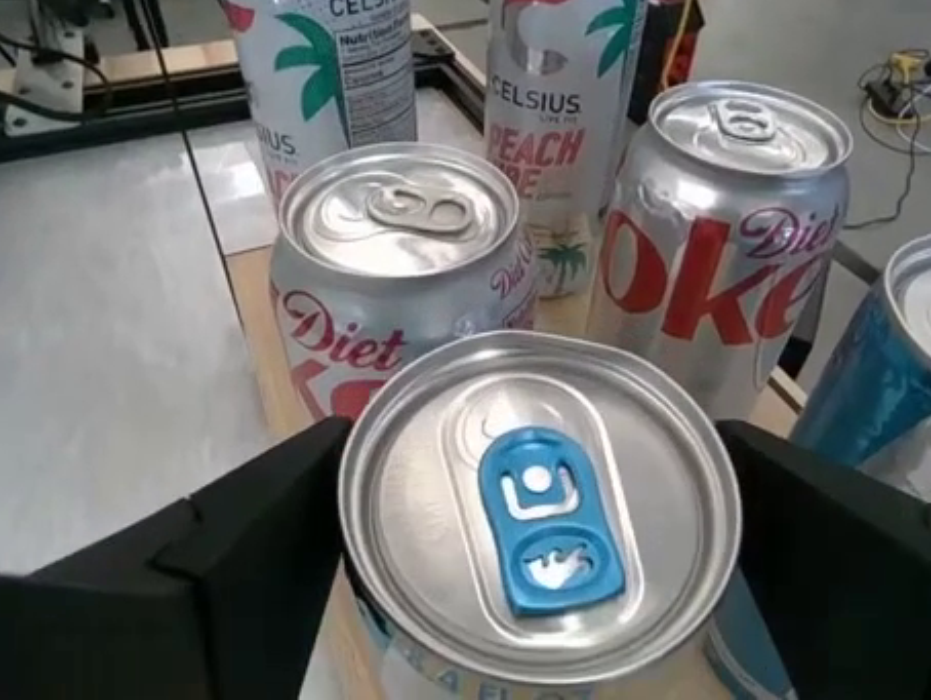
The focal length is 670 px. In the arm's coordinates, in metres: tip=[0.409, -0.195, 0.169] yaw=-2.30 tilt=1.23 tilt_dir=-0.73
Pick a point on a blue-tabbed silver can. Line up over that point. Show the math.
Blue-tabbed silver can: at (528, 499)
Where the gripper would land: (542, 445)
Error right in the picture ≈ -0.005 m
Error up in the picture ≈ -0.020 m
Picture right, in the arm's axes = (cos(yaw), sin(yaw)) = (cos(-2.30), sin(-2.30)) = (-0.666, -0.746)
Picture up, in the arm's axes = (-sin(yaw), cos(yaw)) = (0.746, -0.666)
Move = error right × picture right + error up × picture up = -0.005 × (-0.666, -0.746) + (-0.020) × (0.746, -0.666) = (-0.012, 0.017) m
Goal = tip + move = (0.409, -0.195) + (-0.012, 0.017) = (0.397, -0.178) m
Distance to move = √((-0.012)² + 0.017²) = 0.021 m
Lined up to begin with (within 0.02 m)? 0.021 ≥ 0.02, so no
